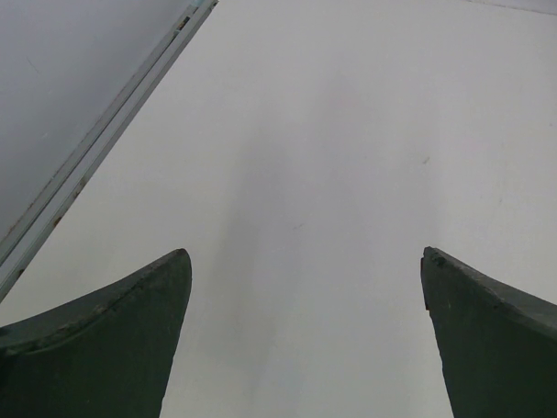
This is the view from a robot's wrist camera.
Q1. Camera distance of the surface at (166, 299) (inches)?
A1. Roughly 4.9 in from the viewpoint.

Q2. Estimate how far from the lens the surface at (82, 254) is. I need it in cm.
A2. I'd estimate 27.5 cm.

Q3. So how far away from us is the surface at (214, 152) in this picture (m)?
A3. Approximately 0.322 m.

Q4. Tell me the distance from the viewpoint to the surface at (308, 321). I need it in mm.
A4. Roughly 239 mm.

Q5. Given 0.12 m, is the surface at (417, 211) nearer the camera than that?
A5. no

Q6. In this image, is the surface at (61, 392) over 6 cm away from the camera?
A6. yes

